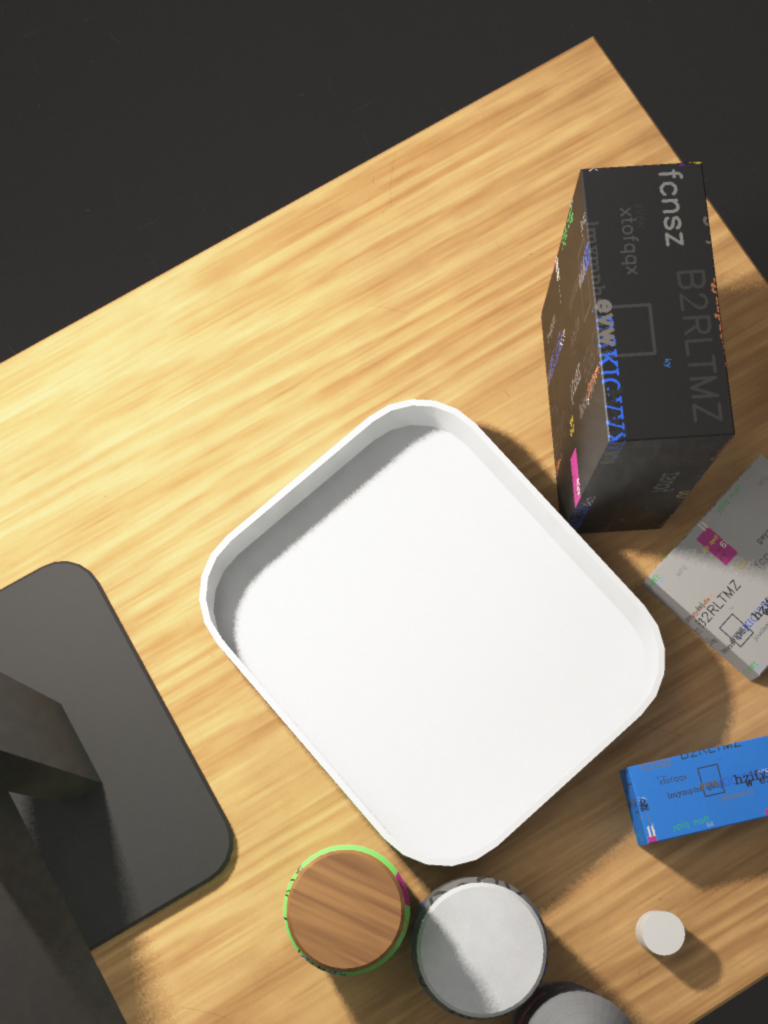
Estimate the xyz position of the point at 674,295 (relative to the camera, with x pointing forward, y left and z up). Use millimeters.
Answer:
(768, -147, 110)

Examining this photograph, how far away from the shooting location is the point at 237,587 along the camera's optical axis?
945mm

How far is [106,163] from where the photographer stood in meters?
2.02

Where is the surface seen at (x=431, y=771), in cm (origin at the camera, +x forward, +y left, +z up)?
(91.8, -2.9, -15.8)

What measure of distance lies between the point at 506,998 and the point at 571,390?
1.105 feet

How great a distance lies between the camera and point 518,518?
0.95 m

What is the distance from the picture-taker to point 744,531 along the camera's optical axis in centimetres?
92.7

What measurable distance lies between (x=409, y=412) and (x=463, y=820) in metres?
0.25

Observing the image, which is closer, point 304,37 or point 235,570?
point 235,570

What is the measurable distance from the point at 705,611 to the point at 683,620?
2.6cm

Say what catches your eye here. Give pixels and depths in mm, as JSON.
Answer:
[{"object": "box", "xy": [634, 348], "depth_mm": 761}, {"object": "cylinder", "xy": [660, 932], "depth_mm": 875}]

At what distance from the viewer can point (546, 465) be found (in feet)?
3.17

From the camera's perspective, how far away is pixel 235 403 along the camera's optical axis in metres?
0.98

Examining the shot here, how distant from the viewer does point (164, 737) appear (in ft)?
3.01

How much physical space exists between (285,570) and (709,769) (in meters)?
0.28

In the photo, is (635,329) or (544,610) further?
(544,610)

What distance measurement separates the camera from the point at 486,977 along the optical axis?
0.80 m

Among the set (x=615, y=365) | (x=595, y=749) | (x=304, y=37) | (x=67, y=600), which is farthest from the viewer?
(x=304, y=37)
